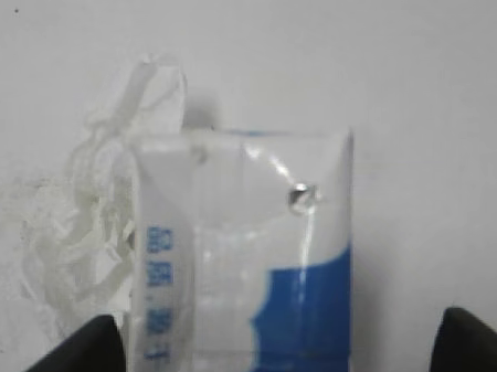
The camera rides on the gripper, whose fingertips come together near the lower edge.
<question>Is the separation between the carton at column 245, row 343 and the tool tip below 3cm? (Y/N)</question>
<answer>N</answer>
